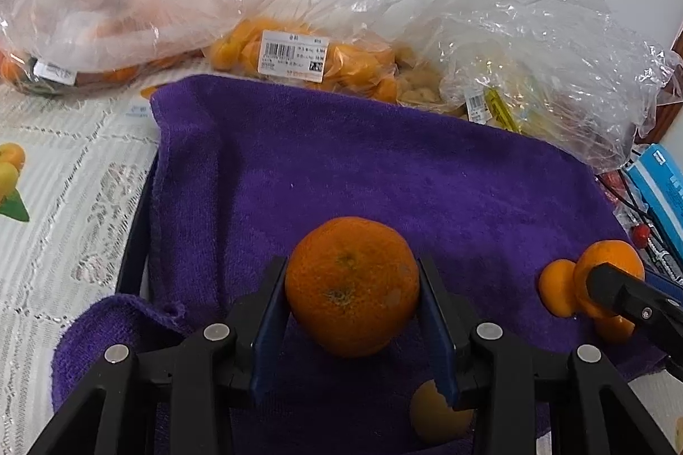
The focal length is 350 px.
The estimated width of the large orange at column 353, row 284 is 4.2 cm.
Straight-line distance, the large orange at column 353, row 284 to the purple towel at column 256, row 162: 12.5 cm.
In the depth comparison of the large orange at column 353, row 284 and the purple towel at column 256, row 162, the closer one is the large orange.
